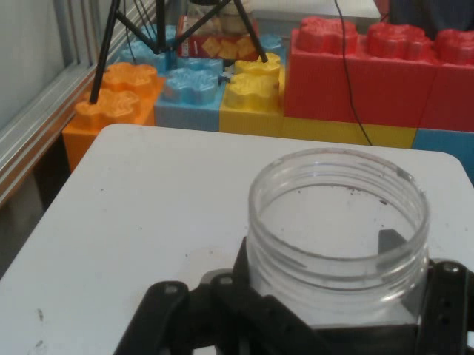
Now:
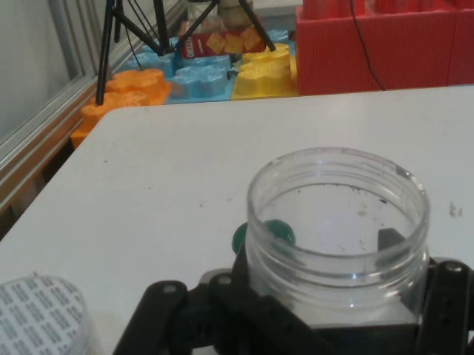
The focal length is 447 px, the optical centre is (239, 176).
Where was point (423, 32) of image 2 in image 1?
[404, 78]
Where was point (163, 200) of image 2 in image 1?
[155, 248]
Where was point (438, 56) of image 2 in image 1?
[414, 101]
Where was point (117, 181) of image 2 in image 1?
[114, 220]
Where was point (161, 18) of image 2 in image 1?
[162, 18]
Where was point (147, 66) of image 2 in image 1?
[141, 60]
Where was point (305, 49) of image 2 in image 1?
[295, 76]
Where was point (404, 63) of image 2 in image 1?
[382, 103]
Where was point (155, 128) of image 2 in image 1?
[151, 160]
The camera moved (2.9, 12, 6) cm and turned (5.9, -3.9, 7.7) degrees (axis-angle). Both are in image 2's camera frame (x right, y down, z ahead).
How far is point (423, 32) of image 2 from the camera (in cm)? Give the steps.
Same point in image 1: (404, 78)
Lens distortion: small
Without the rotation = (404, 78) rotated by (-5.9, 3.9, -7.7) degrees = (424, 100)
Parallax in y = 100 − 32 = 68 px
Pixels from centre = 100 − 176 = -76 px
Depth = (focal length × move down − pixels from centre × move ahead) ÷ parallax = (447 × 12 − (-76) × 6) ÷ 68 = (5364 − (-456)) ÷ 68 = 5820 ÷ 68 = 85.6 cm
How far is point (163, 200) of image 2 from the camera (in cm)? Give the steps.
Same point in image 1: (155, 248)
Lens distortion: small
Without the rotation = (155, 248) rotated by (-5.9, 3.9, -7.7) degrees = (198, 304)
Parallax in y = 304 − 200 = 104 px
Pixels from centre = 304 − 176 = 128 px
Depth = (focal length × move down − pixels from centre × move ahead) ÷ parallax = (447 × 12 − 128 × 6) ÷ 104 = (5364 − 768) ÷ 104 = 4596 ÷ 104 = 44.2 cm
